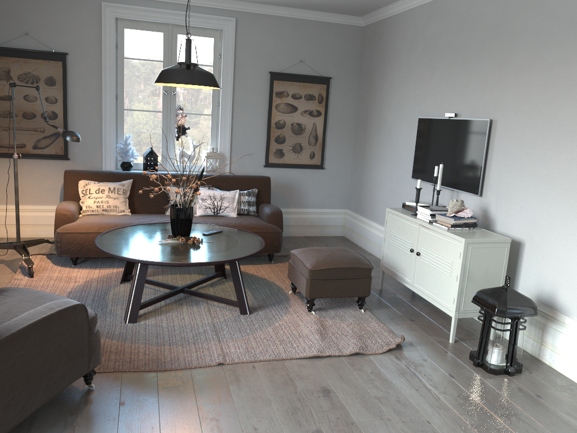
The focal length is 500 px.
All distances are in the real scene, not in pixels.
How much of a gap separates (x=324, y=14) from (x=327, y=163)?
178 centimetres

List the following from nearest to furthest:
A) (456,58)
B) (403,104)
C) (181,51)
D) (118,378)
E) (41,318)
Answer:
(41,318)
(118,378)
(456,58)
(403,104)
(181,51)

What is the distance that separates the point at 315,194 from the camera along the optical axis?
642 cm

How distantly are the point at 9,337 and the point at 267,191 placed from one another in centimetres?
371

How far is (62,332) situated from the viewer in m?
2.32

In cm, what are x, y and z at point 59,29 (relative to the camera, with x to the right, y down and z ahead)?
(-241, -193, 526)

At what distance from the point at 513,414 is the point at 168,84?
3210mm

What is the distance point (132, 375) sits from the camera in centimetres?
282

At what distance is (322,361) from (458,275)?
112 centimetres

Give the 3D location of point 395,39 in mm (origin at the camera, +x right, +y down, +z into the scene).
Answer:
(1156, -1873, 5379)

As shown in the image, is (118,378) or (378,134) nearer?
(118,378)

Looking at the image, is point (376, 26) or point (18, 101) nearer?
point (18, 101)

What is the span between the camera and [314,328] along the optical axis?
3.52 metres

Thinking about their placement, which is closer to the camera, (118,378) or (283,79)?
(118,378)

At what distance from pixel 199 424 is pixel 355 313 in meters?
1.78

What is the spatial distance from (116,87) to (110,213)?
5.13ft

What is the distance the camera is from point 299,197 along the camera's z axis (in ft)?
20.9

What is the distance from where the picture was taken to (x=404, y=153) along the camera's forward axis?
17.0 ft

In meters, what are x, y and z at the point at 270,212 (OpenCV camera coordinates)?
(-0.19, 0.00, 5.13)

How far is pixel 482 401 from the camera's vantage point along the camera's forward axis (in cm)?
279

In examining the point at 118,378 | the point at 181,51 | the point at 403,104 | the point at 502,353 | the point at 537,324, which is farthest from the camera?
the point at 181,51

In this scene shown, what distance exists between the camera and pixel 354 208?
20.9ft

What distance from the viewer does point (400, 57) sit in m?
5.28
